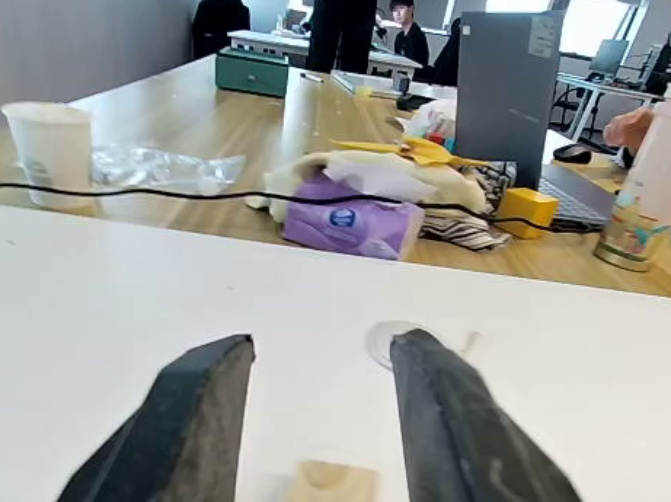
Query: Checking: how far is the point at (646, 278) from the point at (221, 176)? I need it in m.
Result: 0.495 meters
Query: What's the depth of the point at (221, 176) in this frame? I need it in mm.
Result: 541 millimeters
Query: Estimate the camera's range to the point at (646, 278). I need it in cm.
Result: 50.6 centimeters
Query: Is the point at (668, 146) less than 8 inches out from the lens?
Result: no
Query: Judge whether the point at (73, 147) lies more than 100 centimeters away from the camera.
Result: no
